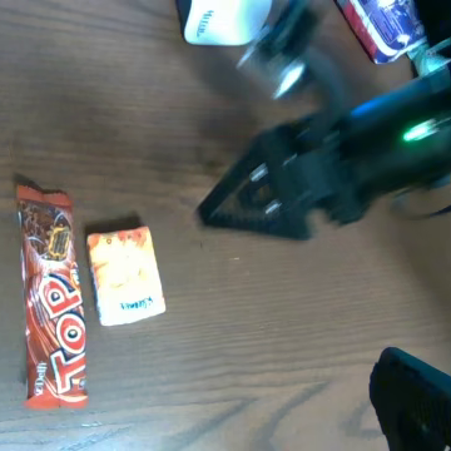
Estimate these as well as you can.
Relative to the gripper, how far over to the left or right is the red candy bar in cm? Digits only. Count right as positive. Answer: -9.4
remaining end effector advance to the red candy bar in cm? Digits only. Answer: 19.2
